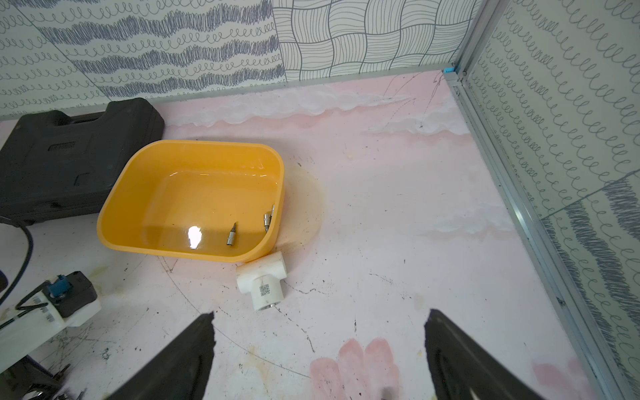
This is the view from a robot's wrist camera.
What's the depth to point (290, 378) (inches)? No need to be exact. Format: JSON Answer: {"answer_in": 10}
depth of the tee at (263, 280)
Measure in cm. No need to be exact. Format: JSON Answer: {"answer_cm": 28}
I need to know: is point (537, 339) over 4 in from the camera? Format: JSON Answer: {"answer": true}
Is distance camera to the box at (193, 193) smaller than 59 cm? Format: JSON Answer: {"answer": true}
